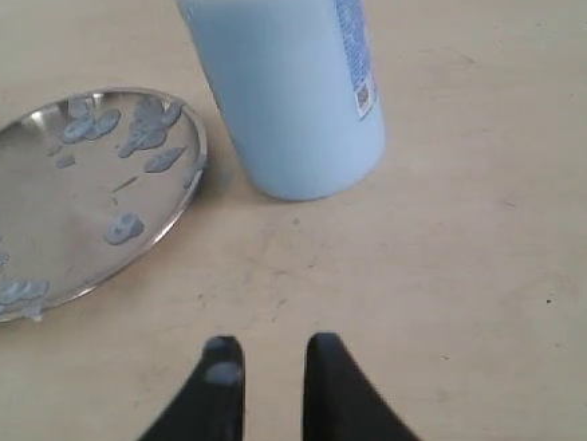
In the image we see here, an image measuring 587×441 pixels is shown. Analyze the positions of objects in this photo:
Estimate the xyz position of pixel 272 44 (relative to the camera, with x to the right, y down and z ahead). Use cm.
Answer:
(-0.9, -7.8, 29.1)

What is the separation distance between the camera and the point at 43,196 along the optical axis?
1.390ft

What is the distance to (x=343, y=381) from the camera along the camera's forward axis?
0.099 metres

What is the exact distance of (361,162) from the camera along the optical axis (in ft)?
1.182

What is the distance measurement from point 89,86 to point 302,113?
0.875 feet

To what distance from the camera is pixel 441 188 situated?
35.2 centimetres

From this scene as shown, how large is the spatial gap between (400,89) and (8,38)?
15.89 inches

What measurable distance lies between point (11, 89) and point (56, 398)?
1.076 ft

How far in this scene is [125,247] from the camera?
1.218ft

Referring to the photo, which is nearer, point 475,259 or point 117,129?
point 475,259

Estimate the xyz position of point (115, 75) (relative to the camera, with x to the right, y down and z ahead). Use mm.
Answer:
(-142, -116, 522)

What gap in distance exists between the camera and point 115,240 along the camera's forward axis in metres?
0.377

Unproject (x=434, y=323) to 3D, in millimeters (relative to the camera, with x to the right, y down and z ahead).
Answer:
(62, 46, 295)

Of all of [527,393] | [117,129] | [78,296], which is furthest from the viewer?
[117,129]

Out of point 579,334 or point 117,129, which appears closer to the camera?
point 579,334

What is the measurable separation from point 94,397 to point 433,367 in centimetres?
15.7

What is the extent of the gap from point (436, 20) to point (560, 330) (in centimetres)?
26.4

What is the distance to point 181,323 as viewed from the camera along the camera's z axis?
0.330 meters

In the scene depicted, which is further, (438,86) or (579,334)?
(438,86)

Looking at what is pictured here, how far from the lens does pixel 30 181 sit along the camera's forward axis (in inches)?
17.22

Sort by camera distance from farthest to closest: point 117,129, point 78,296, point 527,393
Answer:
point 117,129, point 78,296, point 527,393

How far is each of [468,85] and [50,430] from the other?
30.1 centimetres

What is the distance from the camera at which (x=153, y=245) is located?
1.230 ft
